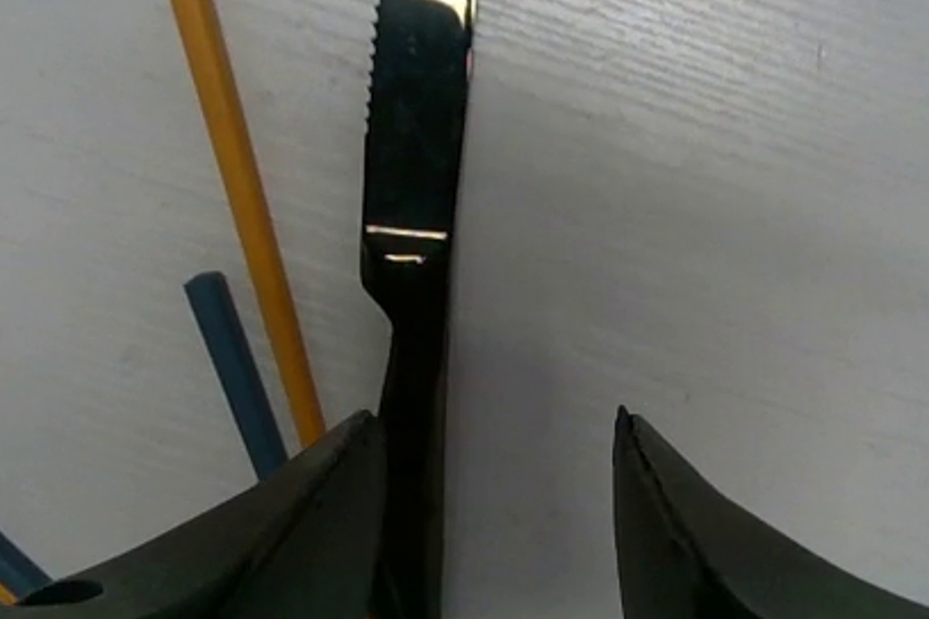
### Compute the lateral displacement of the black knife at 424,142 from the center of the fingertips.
left: 0.6in

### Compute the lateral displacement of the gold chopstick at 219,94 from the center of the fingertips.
left: 2.2in

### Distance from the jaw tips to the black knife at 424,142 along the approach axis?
2.4in

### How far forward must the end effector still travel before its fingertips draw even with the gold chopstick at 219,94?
2.6in

